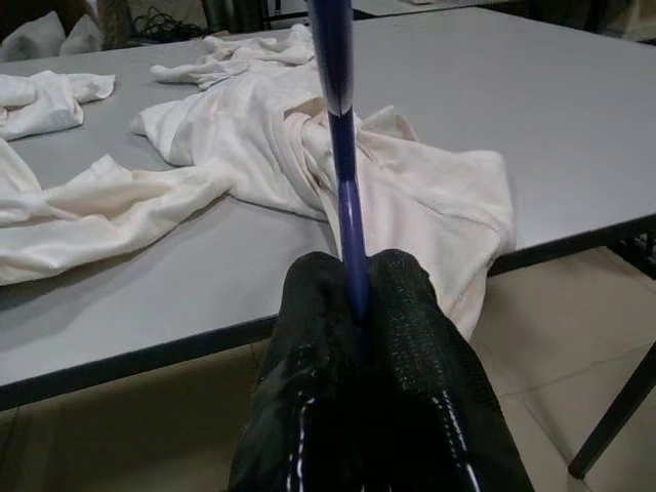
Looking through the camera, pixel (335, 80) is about 0.067 metres away.
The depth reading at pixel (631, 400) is 0.637 metres.
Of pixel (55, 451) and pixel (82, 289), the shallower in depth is pixel (82, 289).
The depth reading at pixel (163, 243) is 0.263 metres.
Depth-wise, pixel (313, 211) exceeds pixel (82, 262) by 0.038 metres.
